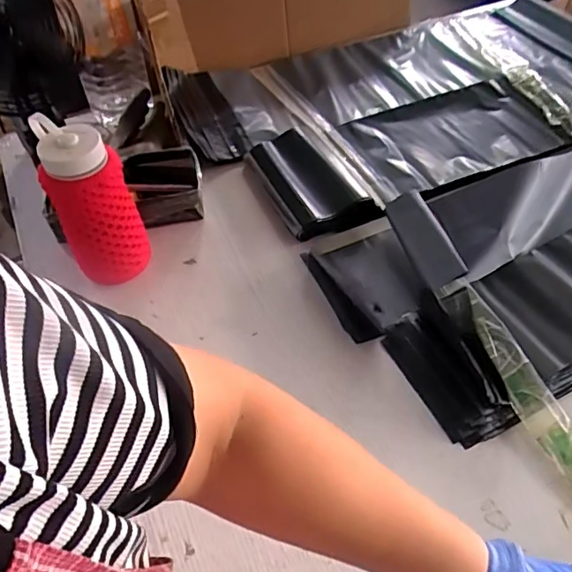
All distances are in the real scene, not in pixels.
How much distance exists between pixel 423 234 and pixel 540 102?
42.2 centimetres

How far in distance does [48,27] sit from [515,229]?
75.3 centimetres

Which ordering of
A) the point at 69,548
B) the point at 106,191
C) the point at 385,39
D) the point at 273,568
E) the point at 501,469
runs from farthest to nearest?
1. the point at 385,39
2. the point at 106,191
3. the point at 501,469
4. the point at 273,568
5. the point at 69,548

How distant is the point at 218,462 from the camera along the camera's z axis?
12.66 inches

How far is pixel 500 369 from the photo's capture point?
610 millimetres

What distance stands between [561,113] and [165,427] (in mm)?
895

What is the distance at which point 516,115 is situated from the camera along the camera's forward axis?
89.8 centimetres

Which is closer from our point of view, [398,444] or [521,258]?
[398,444]

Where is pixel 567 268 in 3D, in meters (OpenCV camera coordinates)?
(0.382, -0.023, 0.705)

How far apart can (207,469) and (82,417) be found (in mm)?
118

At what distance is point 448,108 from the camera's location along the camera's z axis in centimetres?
90.2

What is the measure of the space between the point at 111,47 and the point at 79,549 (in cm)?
80.5

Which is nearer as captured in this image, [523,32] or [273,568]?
[273,568]

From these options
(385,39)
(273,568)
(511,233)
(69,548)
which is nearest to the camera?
(69,548)

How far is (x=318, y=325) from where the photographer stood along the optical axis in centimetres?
66.0

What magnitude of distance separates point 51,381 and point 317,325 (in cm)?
47.1

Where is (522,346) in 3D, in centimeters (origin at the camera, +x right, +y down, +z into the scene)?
(28.6, 7.3, 62.7)

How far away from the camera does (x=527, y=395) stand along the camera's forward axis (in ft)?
1.938

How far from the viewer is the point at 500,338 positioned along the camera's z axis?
629 millimetres

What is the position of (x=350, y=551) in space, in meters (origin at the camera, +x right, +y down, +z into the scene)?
(0.044, 0.178, 0.349)

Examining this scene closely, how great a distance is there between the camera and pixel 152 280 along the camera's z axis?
734 millimetres

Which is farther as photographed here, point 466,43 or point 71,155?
point 466,43

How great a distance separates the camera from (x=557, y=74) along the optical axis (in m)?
0.971
